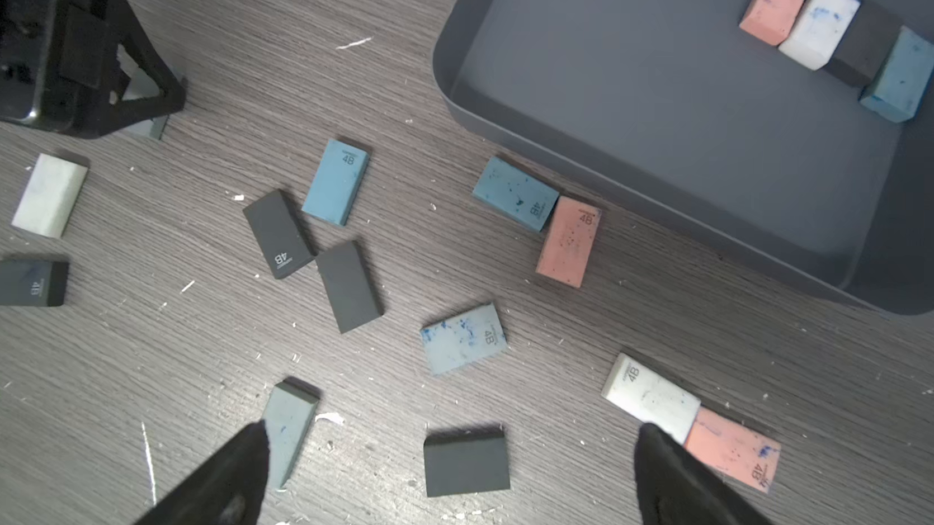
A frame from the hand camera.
Say whether the storage box at <444, 62> appears up or down from the black eraser in the image.
[1] down
[2] up
Answer:
2
In the photo, does the storage box at <444, 62> sit to the right or to the left of the fingertips?
[1] right
[2] left
Answer:
2
